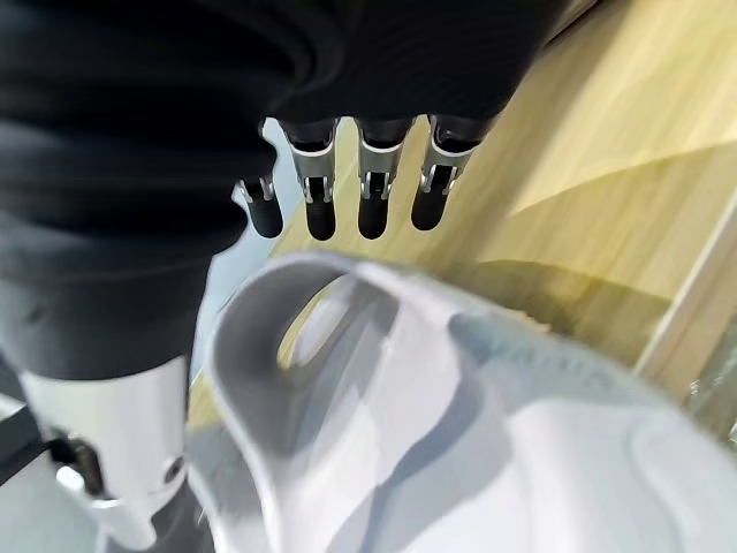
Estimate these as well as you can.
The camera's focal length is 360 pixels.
### Range to pixel 126,472 in inches? Number only.
3.5

### I need to know which is nearer the camera, pixel 161,269 or pixel 76,460.
pixel 161,269

### Does pixel 635,331 appear deeper in the image than pixel 471,142? (yes/no)
Yes

### Looking at this photo, what's the depth of pixel 465,486 in inches? Number only.
6.2

